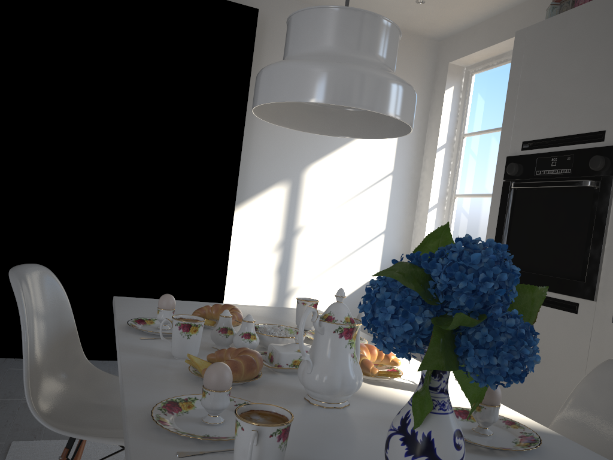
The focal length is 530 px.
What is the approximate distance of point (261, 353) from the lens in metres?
1.31

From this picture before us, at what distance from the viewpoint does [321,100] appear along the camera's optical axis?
1.05 metres

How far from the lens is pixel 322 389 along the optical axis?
100 cm

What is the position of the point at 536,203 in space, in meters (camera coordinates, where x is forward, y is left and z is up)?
(2.41, -1.05, 0.21)

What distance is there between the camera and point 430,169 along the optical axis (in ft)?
13.6

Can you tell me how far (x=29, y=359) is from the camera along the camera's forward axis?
1299 millimetres

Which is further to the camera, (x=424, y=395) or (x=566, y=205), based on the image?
(x=566, y=205)

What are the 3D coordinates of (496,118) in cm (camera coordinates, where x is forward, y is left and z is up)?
(377, -135, 94)

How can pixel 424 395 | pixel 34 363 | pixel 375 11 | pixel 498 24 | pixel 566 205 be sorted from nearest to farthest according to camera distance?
pixel 424 395 < pixel 34 363 < pixel 566 205 < pixel 498 24 < pixel 375 11

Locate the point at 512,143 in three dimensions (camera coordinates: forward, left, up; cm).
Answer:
(259, -101, 52)

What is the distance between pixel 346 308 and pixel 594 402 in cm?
66

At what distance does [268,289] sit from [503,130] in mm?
1973

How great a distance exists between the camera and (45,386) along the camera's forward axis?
146cm

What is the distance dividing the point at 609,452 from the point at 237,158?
2802 mm

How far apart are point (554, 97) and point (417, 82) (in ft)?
6.28

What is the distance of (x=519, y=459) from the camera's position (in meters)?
0.89

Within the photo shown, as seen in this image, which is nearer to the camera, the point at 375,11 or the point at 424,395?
the point at 424,395

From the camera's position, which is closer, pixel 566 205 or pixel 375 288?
pixel 375 288

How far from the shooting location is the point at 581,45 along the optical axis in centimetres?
226

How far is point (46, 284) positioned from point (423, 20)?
130 inches

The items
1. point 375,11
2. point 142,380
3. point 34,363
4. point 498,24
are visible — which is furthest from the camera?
point 375,11

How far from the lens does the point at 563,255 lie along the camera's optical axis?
7.35 feet

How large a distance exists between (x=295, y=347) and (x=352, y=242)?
2.88 meters
